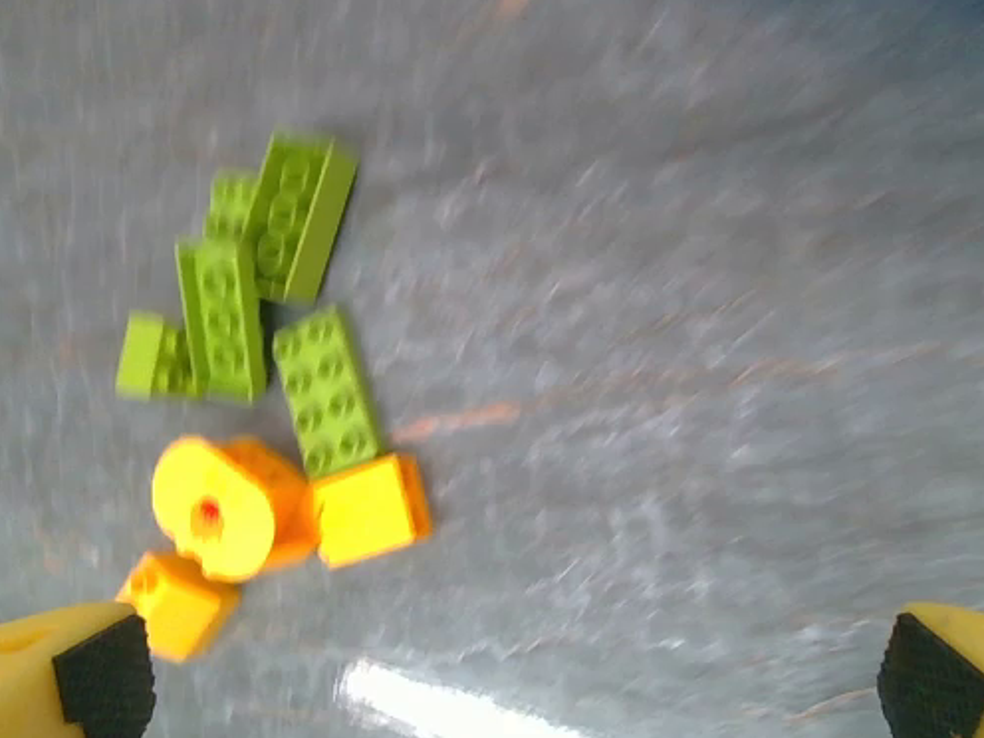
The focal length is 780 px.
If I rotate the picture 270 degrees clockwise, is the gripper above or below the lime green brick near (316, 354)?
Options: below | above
above
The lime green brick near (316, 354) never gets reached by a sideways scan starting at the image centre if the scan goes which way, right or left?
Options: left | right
right
